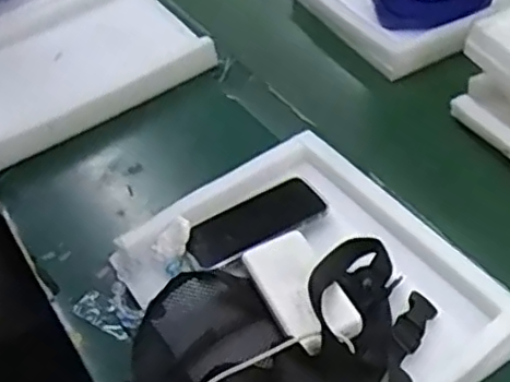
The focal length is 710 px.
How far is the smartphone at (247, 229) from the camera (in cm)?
77.9
